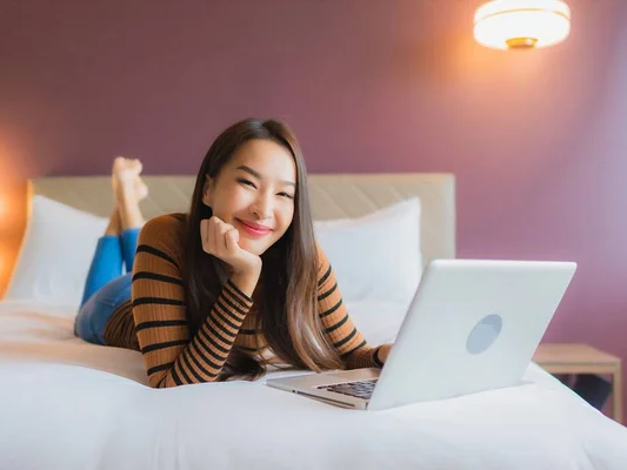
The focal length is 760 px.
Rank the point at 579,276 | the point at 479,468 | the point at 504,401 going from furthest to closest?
the point at 579,276
the point at 504,401
the point at 479,468

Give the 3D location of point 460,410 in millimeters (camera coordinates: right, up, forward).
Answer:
(236, -283, 1222)

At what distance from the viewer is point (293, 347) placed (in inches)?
63.4

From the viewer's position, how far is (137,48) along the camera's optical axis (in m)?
3.48

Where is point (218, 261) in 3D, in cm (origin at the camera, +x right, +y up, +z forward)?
(-20, -5, 157)

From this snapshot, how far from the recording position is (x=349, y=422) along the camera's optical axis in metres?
1.14

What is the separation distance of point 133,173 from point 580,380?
1.99 m

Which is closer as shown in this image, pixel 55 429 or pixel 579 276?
pixel 55 429

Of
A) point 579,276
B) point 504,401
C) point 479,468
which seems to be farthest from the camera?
point 579,276

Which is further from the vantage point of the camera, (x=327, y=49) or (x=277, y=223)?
(x=327, y=49)

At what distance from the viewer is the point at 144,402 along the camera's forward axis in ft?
4.16

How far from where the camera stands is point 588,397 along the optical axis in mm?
3079

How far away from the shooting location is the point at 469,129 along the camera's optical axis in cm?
338

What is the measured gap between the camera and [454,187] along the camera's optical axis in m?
3.35

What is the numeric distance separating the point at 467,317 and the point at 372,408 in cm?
21

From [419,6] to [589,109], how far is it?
88 centimetres

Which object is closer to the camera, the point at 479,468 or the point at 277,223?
the point at 479,468

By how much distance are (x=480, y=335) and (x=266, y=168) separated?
0.52 m

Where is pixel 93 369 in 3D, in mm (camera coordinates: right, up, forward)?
(-435, -267, 1519)

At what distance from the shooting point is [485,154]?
337 centimetres

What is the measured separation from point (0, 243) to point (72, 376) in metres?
2.29

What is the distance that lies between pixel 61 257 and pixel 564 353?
2013mm

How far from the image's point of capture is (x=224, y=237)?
1390mm
